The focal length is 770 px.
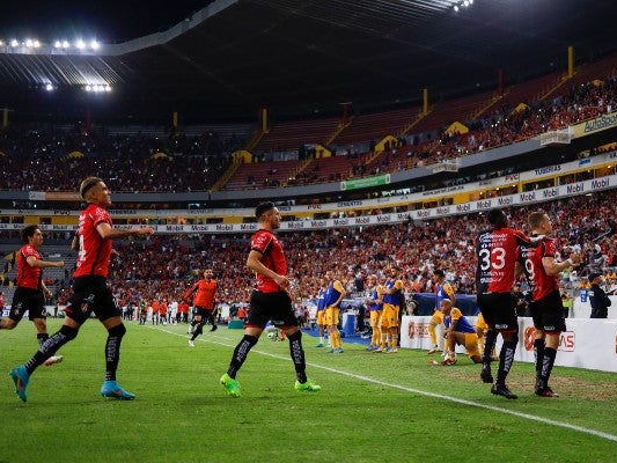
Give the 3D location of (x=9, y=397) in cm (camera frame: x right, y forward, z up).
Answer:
(-338, 873, -188)

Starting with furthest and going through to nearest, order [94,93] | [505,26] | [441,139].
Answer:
[94,93]
[441,139]
[505,26]

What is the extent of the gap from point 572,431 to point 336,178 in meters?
58.5

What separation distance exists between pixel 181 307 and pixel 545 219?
144 ft

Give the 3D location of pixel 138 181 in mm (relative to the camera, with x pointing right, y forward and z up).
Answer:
(-16115, 72999, 4768)

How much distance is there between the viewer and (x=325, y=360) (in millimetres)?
16796

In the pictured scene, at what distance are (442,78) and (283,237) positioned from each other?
65.2ft

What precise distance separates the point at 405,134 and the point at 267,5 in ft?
72.7

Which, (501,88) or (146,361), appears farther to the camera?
(501,88)

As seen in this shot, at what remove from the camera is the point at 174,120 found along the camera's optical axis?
7974 cm

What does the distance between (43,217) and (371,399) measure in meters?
68.9

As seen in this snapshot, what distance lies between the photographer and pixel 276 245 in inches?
379

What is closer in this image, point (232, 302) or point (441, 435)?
point (441, 435)

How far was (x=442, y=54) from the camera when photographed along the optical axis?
56.4m

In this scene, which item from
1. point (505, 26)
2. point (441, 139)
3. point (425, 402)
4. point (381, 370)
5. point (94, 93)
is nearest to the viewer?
point (425, 402)

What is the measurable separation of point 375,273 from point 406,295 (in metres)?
16.9

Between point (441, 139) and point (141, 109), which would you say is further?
point (141, 109)

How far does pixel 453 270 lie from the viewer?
1715 inches

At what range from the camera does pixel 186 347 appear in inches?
842

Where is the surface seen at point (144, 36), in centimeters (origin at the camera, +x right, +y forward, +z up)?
(-1317, 6174, 1562)

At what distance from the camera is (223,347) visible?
2179 cm

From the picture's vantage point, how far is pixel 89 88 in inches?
2729

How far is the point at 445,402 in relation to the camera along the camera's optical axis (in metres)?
8.83
